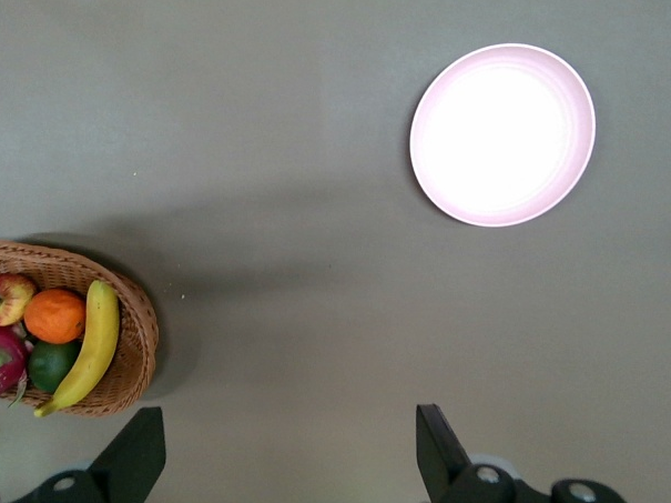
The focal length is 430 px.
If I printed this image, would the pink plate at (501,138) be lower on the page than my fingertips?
no

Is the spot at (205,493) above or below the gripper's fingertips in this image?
below

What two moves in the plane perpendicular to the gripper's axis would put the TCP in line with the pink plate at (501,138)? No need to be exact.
22 cm right, 16 cm up

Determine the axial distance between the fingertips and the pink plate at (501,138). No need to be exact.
~35 cm

